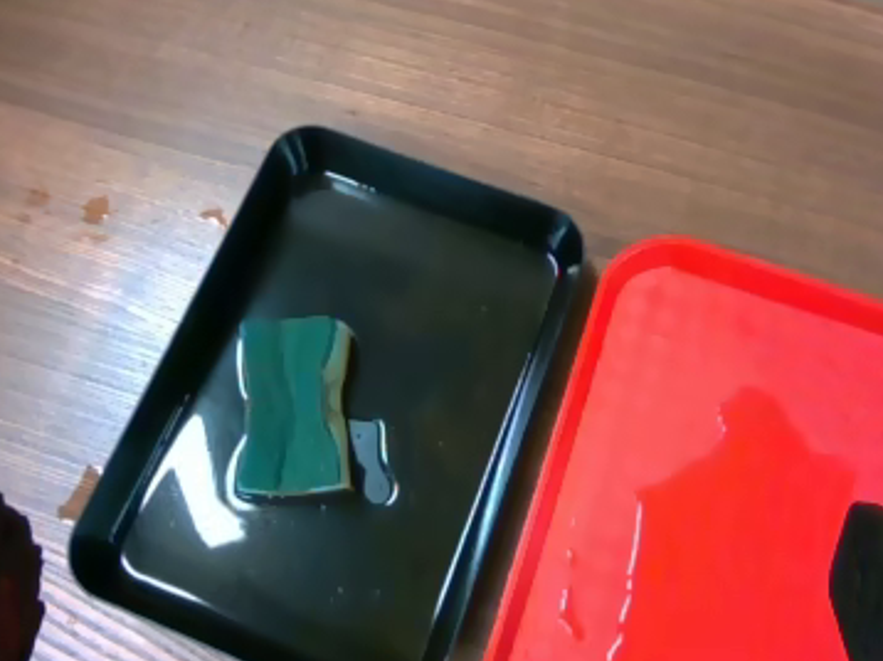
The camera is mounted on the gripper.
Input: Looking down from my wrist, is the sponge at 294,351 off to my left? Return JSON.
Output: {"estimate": true}
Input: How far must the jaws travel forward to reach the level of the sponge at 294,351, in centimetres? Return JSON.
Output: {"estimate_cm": 29.0}
